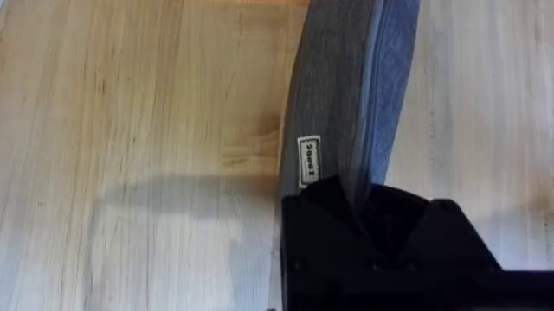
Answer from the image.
> Along the viewing direction, how far away is the spot at (x=479, y=34), in mm? Roughly is fine. Format: JSON
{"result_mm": 306}
> Is the spot at (x=22, y=82) more distant from the camera than 200 mm? Format: JSON
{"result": true}
> Give me the range from the camera to the spot at (x=476, y=174). Give it in mm. Roughly is fine. Format: JSON
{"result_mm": 286}
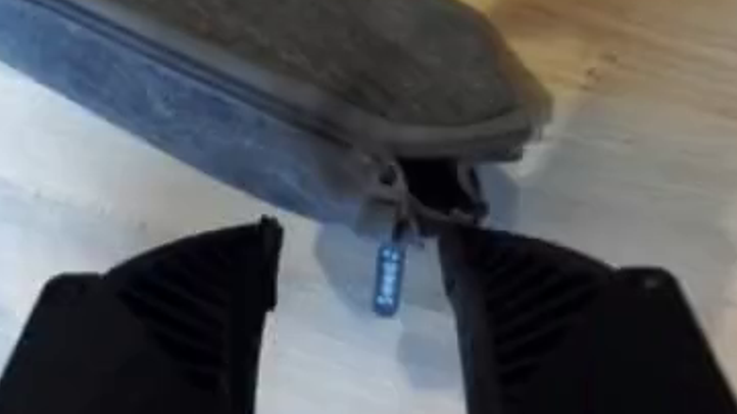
> Along the viewing direction, how far away is the spot at (x=68, y=166), in mm? Roughly is fine. Format: JSON
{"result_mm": 315}
> Is the spot at (x=656, y=247) more distant from the camera than 500 mm? Format: JSON
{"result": false}
> Give me the range from the camera to the spot at (x=19, y=255). Give it in mm. Roughly is fine. Format: JSON
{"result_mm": 331}
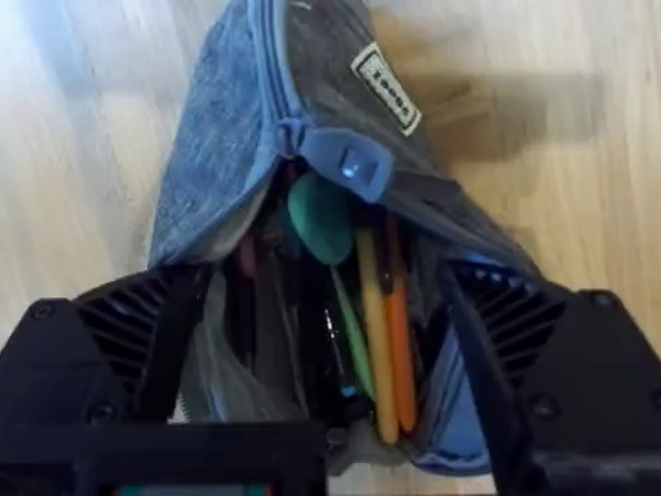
> Along the viewing direction, how far away is the spot at (x=609, y=251), in mm? Roughly is fine. Format: JSON
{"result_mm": 253}
> Is the spot at (x=486, y=170) more distant from the camera than 200 mm? Format: JSON
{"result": true}
> Give me the range from the camera to the spot at (x=547, y=398). Give it in mm. Roughly is fine. Format: JSON
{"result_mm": 110}
